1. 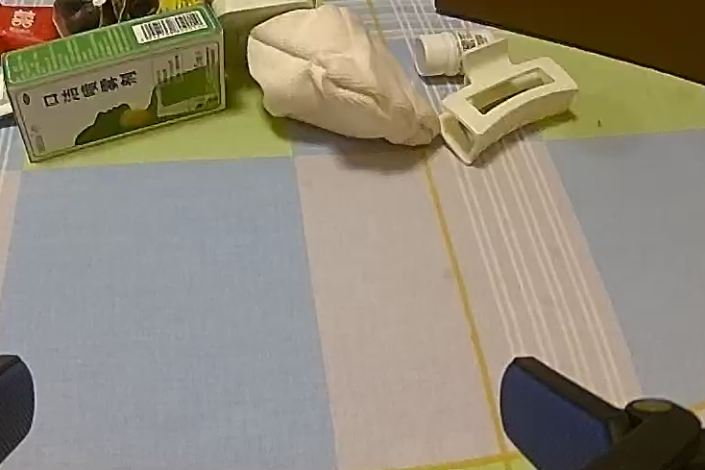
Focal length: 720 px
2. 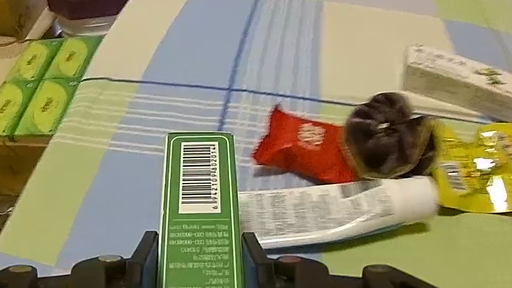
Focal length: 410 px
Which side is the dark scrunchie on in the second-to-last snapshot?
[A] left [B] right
A
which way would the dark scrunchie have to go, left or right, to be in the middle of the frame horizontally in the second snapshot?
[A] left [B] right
A
